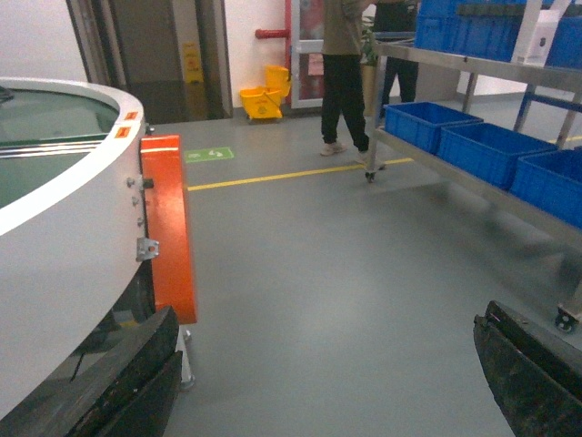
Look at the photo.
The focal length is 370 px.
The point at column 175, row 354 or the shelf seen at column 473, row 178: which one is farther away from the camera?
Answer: I think the shelf seen at column 473, row 178.
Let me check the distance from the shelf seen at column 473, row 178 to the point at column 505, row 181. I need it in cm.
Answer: Close to 14.4 centimetres.
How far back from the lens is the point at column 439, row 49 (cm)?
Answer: Roughly 196.0 centimetres from the viewpoint.
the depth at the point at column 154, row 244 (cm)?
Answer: Roughly 79.4 centimetres.
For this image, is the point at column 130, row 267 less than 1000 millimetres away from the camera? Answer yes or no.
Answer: yes
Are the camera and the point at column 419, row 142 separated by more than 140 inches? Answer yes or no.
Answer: no
